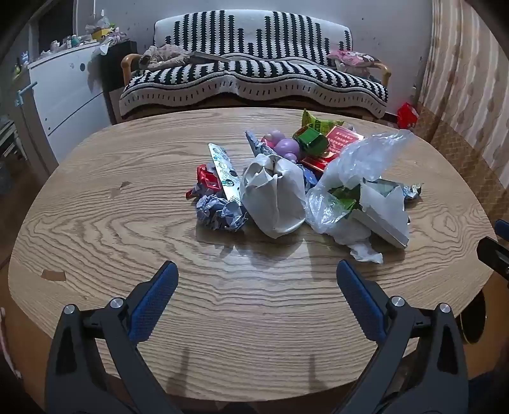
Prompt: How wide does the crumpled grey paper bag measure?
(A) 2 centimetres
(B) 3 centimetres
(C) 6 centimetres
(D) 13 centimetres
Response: (C)

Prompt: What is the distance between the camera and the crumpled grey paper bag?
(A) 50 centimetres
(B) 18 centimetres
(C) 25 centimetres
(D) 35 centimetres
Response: (B)

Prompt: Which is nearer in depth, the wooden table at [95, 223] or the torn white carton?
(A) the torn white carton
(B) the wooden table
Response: (A)

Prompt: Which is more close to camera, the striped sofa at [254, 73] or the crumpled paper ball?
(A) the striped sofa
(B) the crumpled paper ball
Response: (B)

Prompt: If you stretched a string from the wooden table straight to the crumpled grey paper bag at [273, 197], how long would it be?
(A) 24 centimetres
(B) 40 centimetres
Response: (A)

